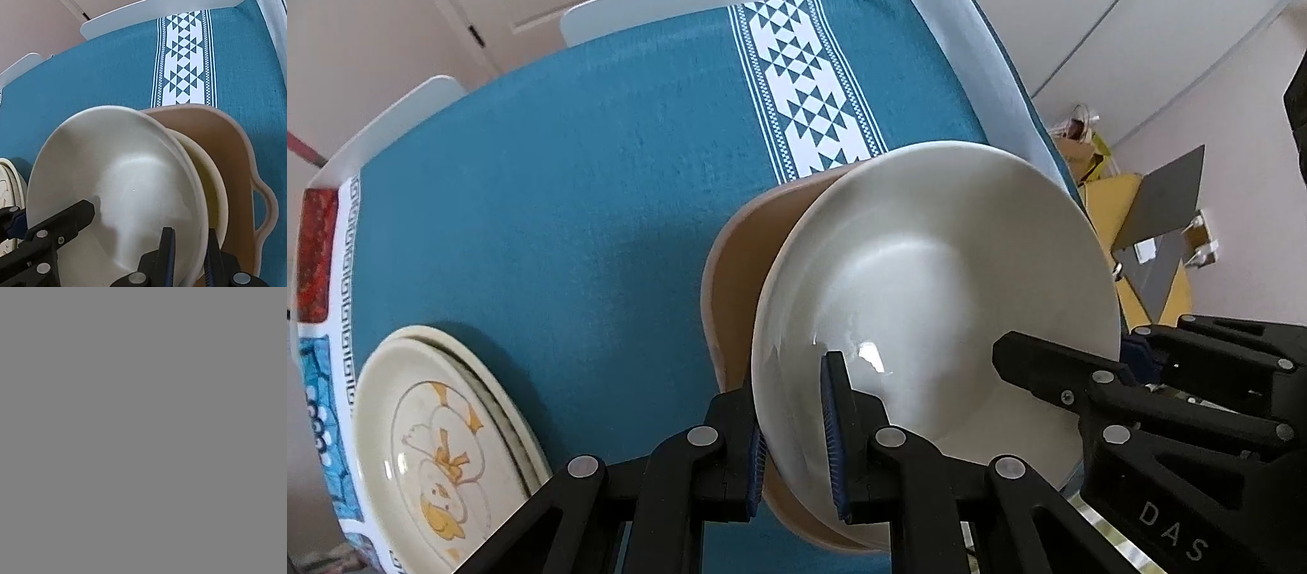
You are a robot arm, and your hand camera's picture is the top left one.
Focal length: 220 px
Judge whether the spot at pixel 16,58 lies more than 1500 millimeters away from the camera.
Answer:
no
How far away does the spot at pixel 20,64 sit from the point where this was shot?
Answer:
It's 384 millimeters away.
Give me the depth of the spot at pixel 208,80.
Answer:
215 millimeters, roughly.
Say how far the spot at pixel 83,216 is from the spot at pixel 88,150.
Answer:
They're about 40 millimeters apart.
depth from camera for the spot at pixel 276,105
Answer:
Depth: 177 millimeters.
What is the distance between the camera and the spot at pixel 83,216?
Answer:
Estimated at 130 millimeters.
